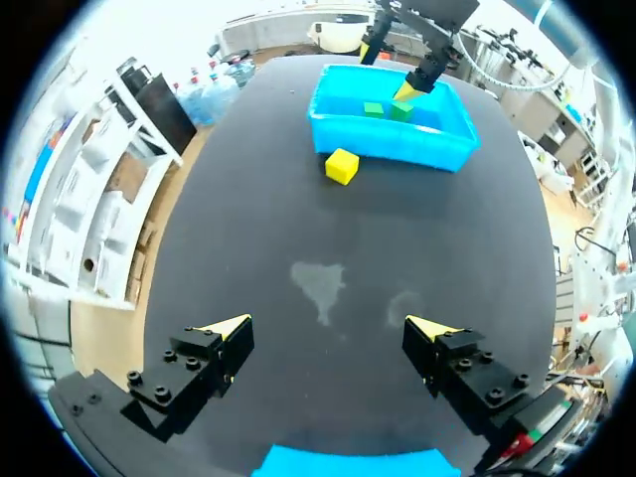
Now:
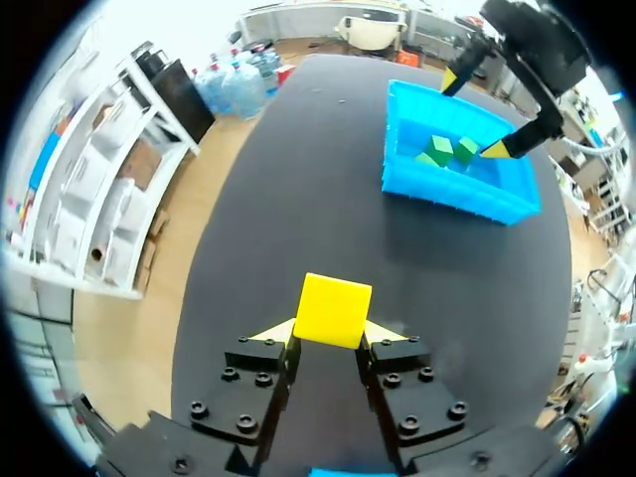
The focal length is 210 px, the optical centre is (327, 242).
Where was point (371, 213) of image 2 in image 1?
[307, 171]
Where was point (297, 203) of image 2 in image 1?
[245, 171]
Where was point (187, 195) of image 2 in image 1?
[172, 204]
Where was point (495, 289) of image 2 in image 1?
[449, 232]
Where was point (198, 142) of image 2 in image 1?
[181, 154]
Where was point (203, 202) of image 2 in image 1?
hidden
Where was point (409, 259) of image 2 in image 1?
[344, 205]
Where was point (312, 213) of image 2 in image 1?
[257, 177]
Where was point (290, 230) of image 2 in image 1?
[238, 192]
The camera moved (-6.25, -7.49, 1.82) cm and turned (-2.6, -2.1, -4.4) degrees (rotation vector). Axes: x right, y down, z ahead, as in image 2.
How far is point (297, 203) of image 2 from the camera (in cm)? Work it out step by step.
Match in image 1: (245, 171)
Lens distortion: too large to triangulate
Estimated depth ~ 25.8 cm
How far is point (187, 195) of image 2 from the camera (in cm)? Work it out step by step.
Match in image 1: (172, 204)
Lens distortion: too large to triangulate
Estimated depth ~ 112.8 cm
